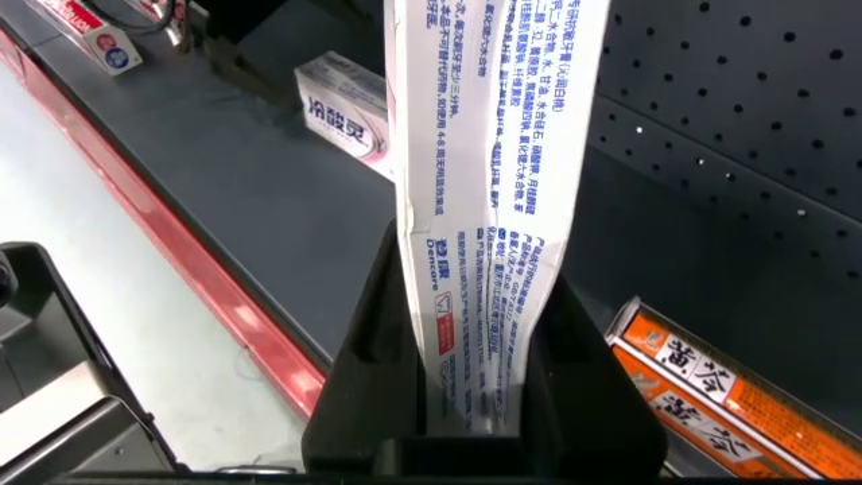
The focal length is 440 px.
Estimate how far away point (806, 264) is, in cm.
31.7
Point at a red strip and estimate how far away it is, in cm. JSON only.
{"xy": [288, 369], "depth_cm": 31.7}
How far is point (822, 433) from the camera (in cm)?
21.0
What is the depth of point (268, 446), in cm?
117.1
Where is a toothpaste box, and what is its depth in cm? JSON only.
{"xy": [342, 89], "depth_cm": 36.1}
